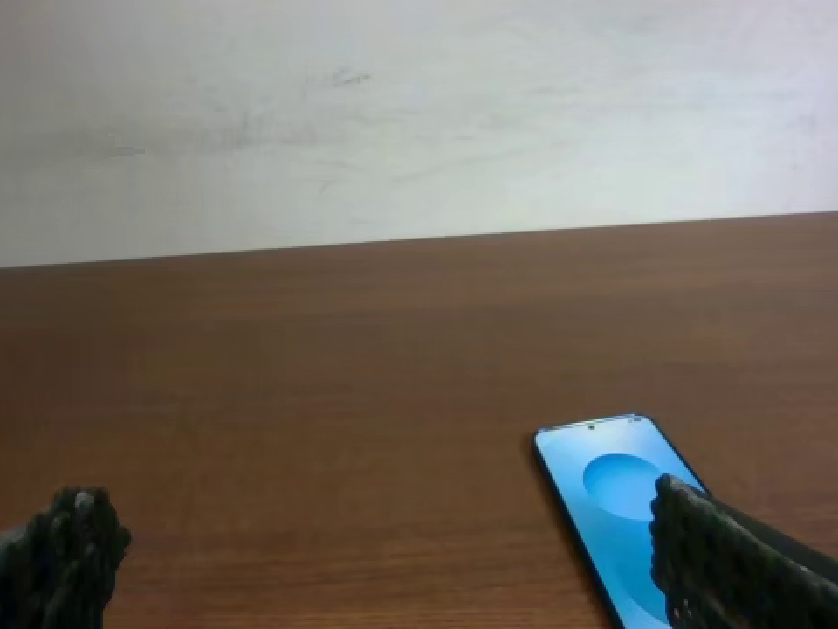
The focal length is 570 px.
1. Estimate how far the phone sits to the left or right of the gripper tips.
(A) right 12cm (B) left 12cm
A
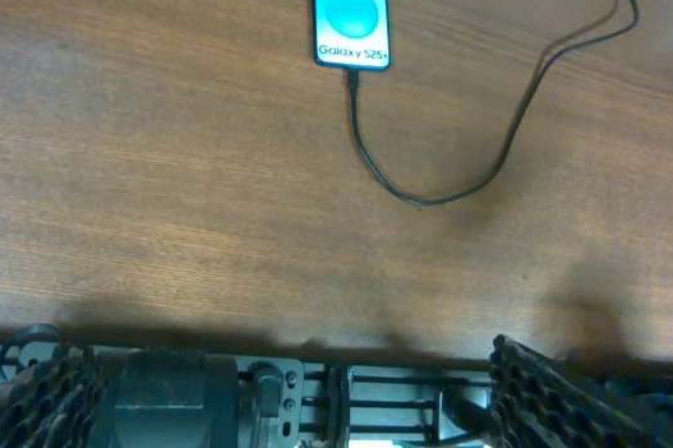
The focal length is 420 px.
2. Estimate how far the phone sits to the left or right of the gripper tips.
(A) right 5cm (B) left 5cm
A
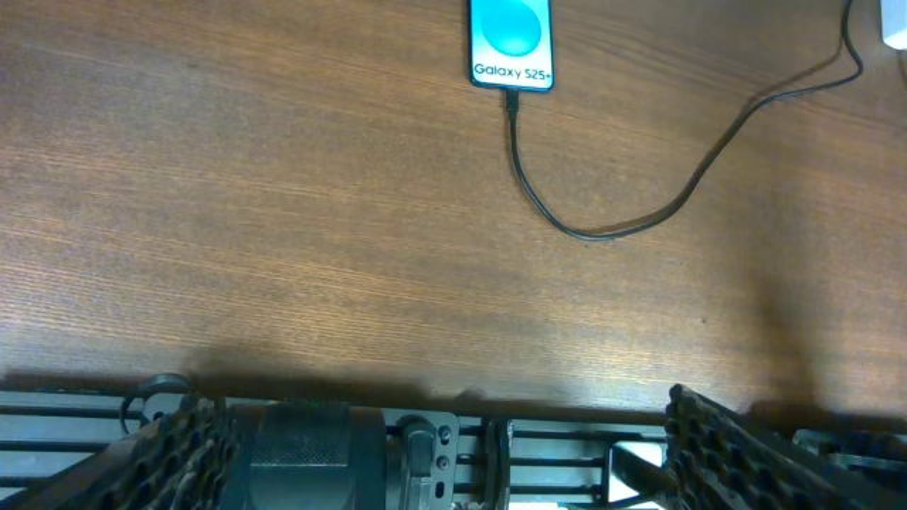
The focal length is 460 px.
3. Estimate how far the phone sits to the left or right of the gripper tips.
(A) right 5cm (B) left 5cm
A
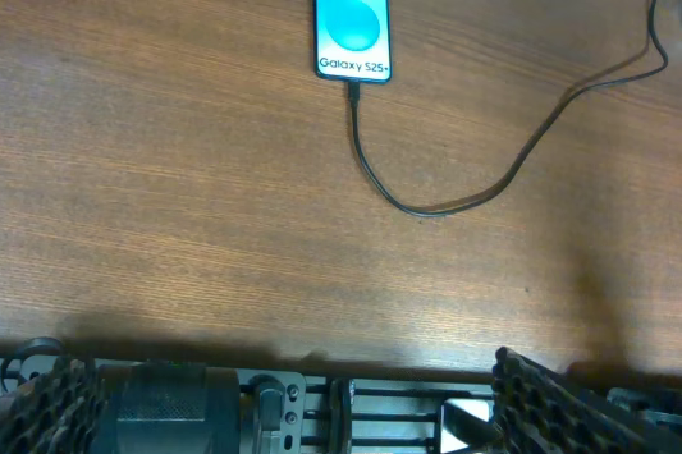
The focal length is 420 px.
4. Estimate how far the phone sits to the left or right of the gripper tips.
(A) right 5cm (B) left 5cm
A
